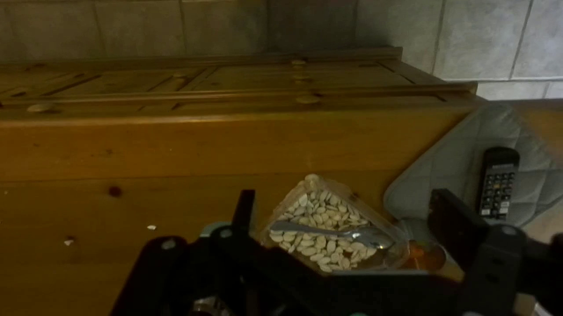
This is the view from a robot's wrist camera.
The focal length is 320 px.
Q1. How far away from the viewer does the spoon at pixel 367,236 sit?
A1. About 46 centimetres

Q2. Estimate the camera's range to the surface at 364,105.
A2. About 44 centimetres

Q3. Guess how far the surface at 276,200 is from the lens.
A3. About 47 centimetres

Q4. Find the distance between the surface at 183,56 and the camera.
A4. About 121 centimetres

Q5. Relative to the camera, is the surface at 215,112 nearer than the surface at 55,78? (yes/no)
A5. Yes

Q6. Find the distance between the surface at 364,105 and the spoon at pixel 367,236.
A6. About 19 centimetres

